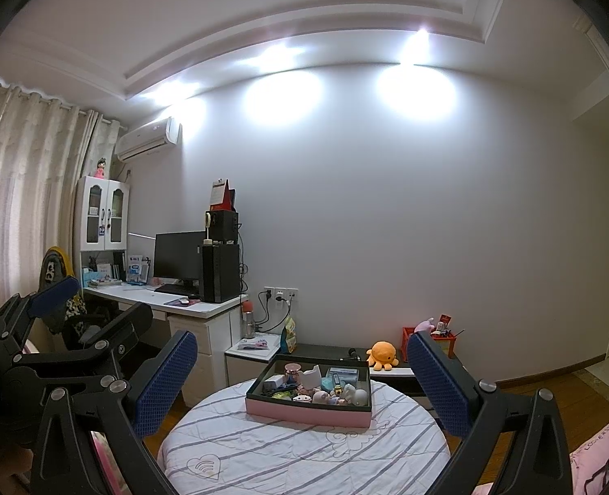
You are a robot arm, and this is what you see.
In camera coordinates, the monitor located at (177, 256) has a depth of 1.71 m.
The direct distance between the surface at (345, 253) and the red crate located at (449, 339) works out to 0.86 m.
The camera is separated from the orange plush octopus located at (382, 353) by 1.25 m.
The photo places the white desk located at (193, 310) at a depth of 1.26 m.
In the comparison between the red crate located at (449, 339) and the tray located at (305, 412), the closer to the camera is the tray.
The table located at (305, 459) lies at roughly 0.33 m from the camera.
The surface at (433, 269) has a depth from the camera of 1.47 m.
